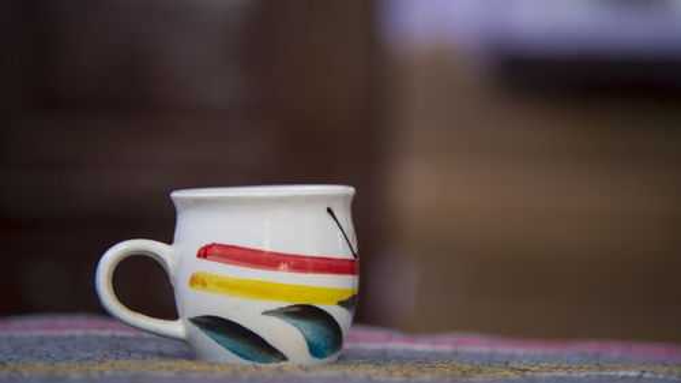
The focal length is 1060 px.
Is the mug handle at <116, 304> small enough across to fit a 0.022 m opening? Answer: Nope
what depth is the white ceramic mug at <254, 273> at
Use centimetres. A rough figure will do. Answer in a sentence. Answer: The z-distance from the camera to the white ceramic mug at <254, 273> is 45 cm.
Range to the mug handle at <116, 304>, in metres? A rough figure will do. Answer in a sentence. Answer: Along the camera's viewing axis, the mug handle at <116, 304> is 0.47 m out.
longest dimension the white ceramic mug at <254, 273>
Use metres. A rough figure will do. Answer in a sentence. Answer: The estimate for the length of the white ceramic mug at <254, 273> is 0.11 m.
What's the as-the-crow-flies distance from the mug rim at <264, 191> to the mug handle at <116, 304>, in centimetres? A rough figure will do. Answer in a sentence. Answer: Between the mug rim at <264, 191> and the mug handle at <116, 304>, the distance is 8 cm.
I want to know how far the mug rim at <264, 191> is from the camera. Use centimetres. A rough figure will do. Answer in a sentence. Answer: The distance from the camera to the mug rim at <264, 191> is 49 cm.
